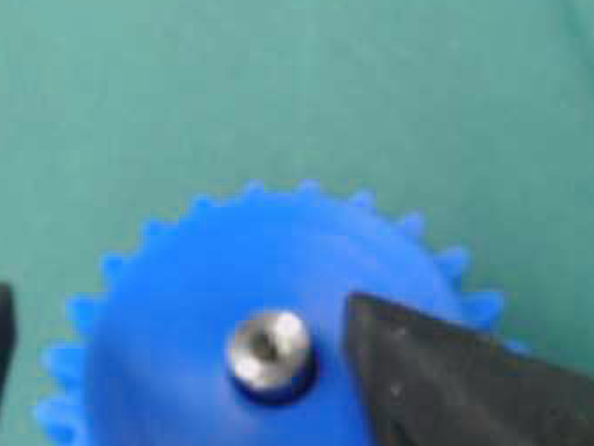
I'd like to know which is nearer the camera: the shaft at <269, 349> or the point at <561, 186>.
The shaft at <269, 349>.

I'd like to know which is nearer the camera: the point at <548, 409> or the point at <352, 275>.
The point at <548, 409>.

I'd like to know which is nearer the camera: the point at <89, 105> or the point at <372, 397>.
The point at <372, 397>.

